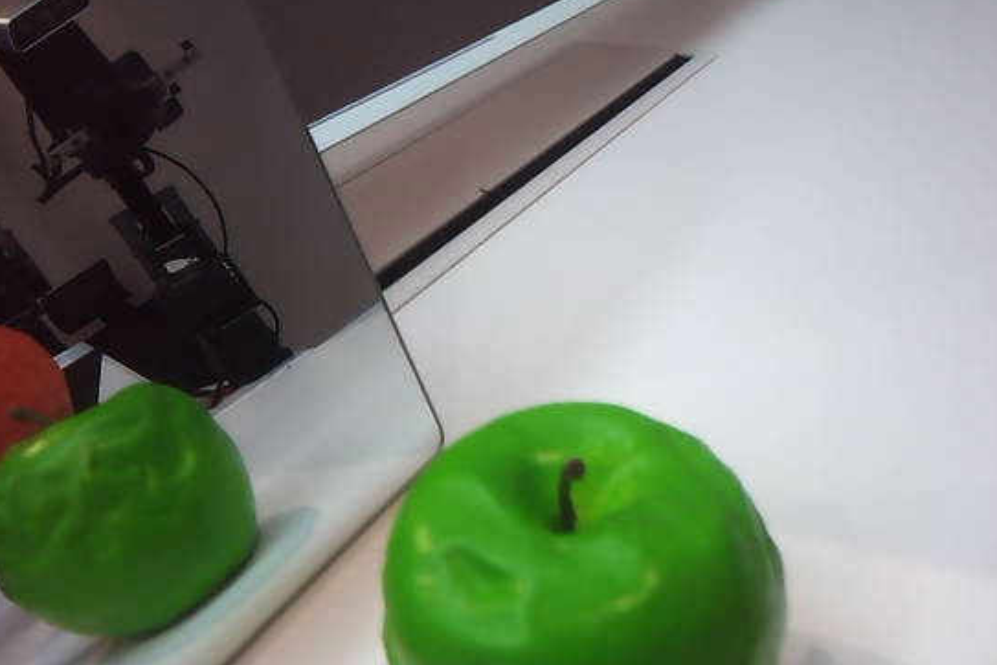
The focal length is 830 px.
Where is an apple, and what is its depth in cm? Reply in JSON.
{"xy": [582, 608], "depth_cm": 13.4}
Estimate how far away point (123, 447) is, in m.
0.188
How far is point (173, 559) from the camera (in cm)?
19.6
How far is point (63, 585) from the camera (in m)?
0.182
